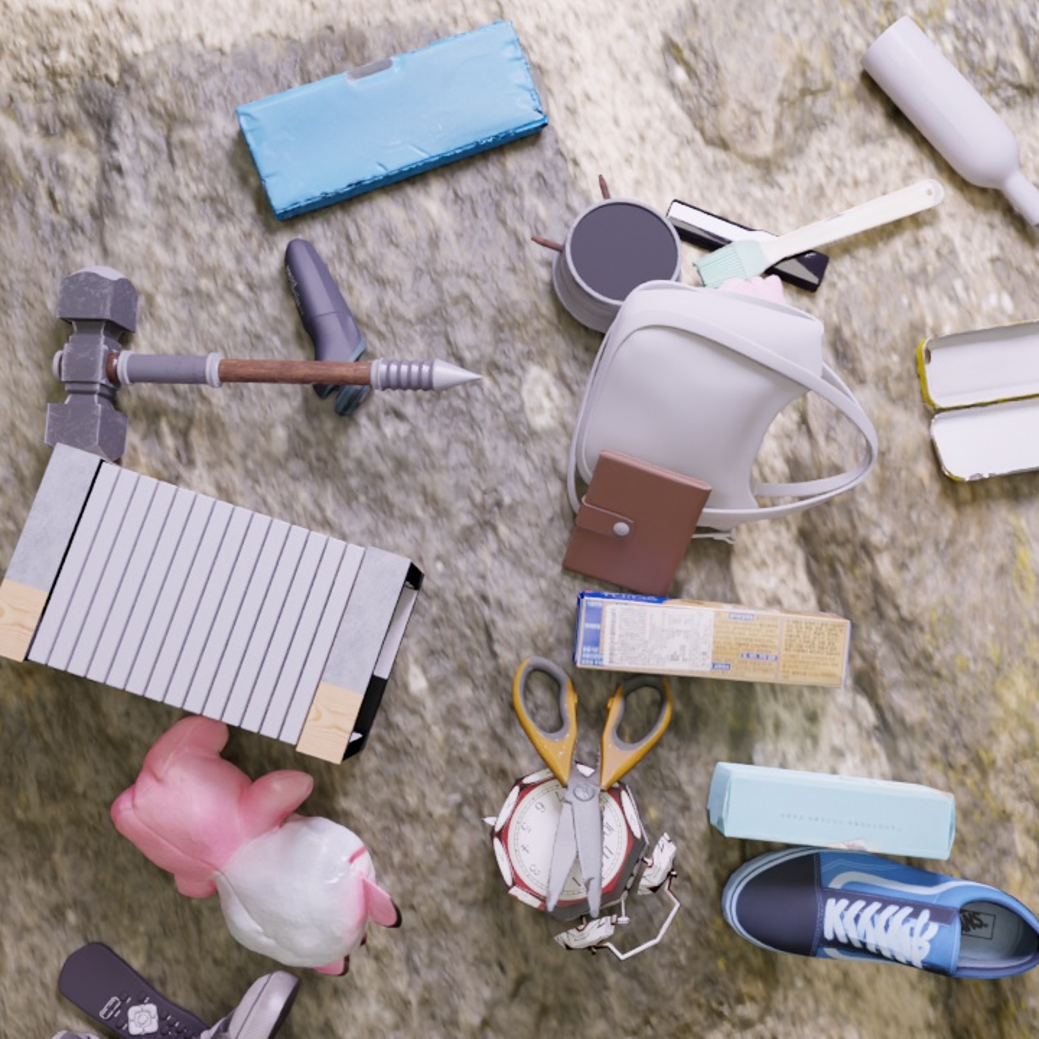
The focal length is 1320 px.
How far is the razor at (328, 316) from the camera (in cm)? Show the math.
Edges: (306, 239), (348, 416)
Actual size parallel to the image plane ≈ 14.0 cm
Size in pixels = √((348 − 306)² + (416 − 239)²) = 182 px
Depth = focal length × actual size / size in pixels = 1320 × 14.0 / 182 = 101.5 cm
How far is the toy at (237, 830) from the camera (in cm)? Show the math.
Edges: (153, 745), (360, 945)
Actual size parallel to the image plane ≈ 20.5 cm
Size in pixels = √((360 − 153)² + (945 − 745)²) = 288 px
Depth = focal length × actual size / size in pixels = 1320 × 20.5 / 288 = 94.0 cm
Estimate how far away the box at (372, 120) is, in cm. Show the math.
Edges: (255, 166), (530, 69)
Actual size parallel to the image plane ≈ 22.9 cm
Size in pixels = √((530 − 255)² + (166 − 69)²) = 292 px
Depth = focal length × actual size / size in pixels = 1320 × 22.9 / 292 = 103.5 cm
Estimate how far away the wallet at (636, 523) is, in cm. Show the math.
Edges: (655, 466), (615, 586)
Actual size parallel to the image plane ≈ 9.5 cm
Size in pixels = √((655 − 615)² + (586 − 466)²) = 126 px
Depth = focal length × actual size / size in pixels = 1320 × 9.5 / 126 = 99.5 cm
